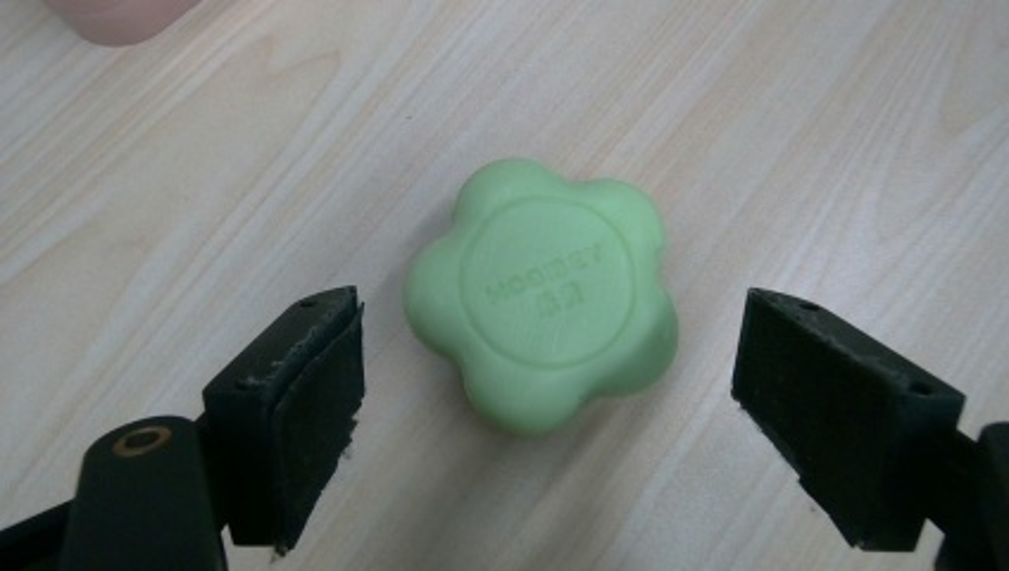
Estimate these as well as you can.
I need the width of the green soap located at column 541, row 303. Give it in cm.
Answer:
~6.0 cm
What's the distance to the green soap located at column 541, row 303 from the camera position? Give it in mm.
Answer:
~113 mm
